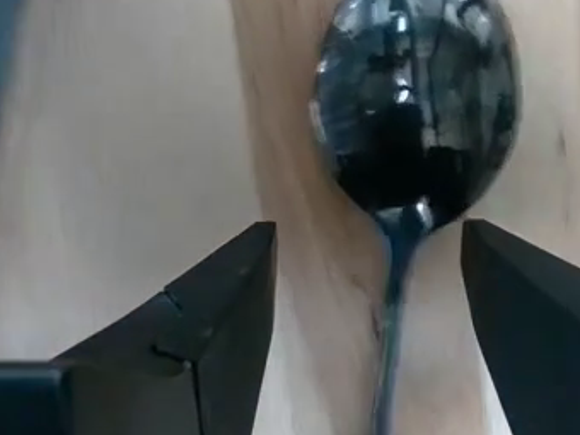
What left-right and up-down translation of the end effector aligns it with the black spoon, leaving depth alone?
0.6 centimetres to the right, 2.9 centimetres up
What depth does the camera see the black spoon at?
10.0 centimetres
